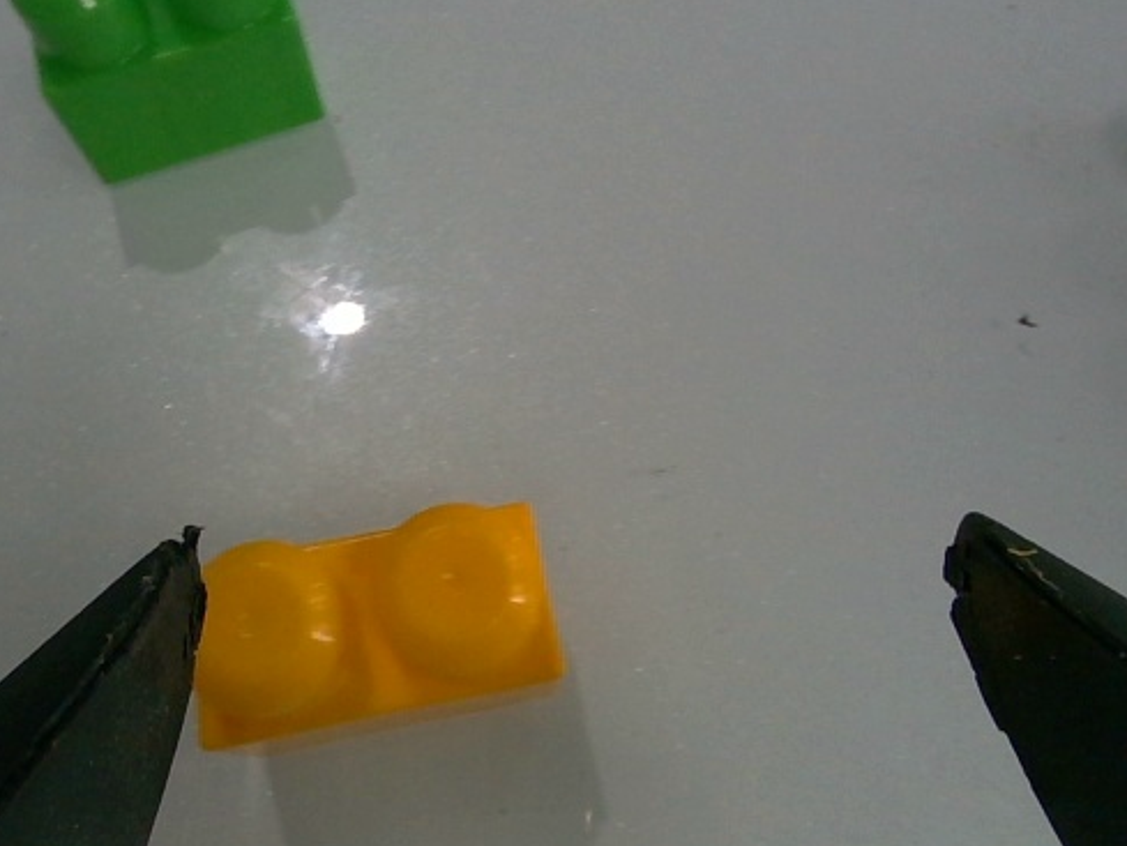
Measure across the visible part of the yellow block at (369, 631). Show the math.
Real span ≈ 2.9 cm
Edge pixels: (351, 537), (386, 716)
Span in pixels = √((386 − 351)² + (716 − 537)²) = 182 px
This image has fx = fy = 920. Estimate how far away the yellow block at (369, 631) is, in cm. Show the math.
Distance from the camera = focal length × real span / span in pixels = 920 × 2.9 / 182 = 14.7 cm
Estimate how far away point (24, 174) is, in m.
0.26
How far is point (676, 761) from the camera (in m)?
0.18
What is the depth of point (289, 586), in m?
0.14
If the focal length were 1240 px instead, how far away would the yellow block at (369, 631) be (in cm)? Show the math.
Distance from the camera = focal length × real span / span in pixels = 1240 × 2.9 / 182 = 19.8 cm
